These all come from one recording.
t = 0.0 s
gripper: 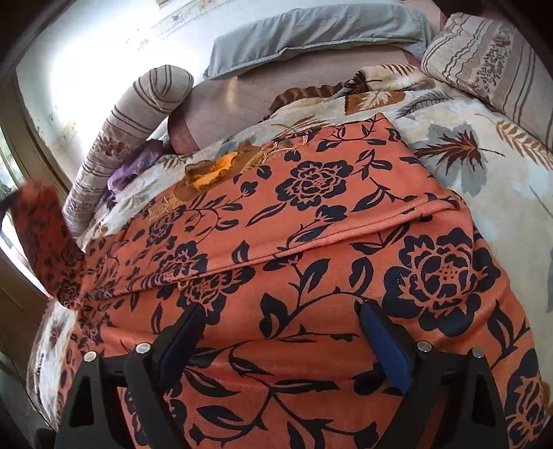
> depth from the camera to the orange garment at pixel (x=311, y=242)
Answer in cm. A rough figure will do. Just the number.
14
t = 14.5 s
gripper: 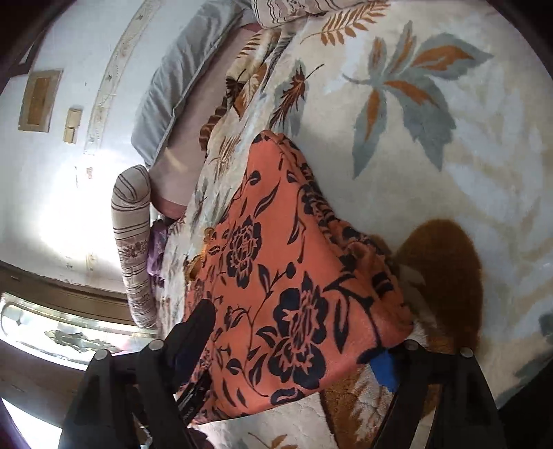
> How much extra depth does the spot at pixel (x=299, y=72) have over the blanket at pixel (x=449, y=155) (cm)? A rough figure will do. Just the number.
16
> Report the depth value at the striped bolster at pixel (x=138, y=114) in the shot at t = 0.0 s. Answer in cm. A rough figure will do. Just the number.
35
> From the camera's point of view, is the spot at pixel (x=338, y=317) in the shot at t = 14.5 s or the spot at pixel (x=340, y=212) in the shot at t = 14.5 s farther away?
spot at pixel (x=340, y=212) in the shot at t = 14.5 s
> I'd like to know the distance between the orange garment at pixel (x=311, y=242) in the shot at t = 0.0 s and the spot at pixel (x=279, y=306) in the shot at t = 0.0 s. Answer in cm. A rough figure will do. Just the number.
5
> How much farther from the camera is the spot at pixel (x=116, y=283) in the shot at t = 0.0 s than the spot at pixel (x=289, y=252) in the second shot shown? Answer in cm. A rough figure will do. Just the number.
7
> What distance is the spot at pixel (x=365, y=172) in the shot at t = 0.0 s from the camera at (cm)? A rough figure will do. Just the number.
17
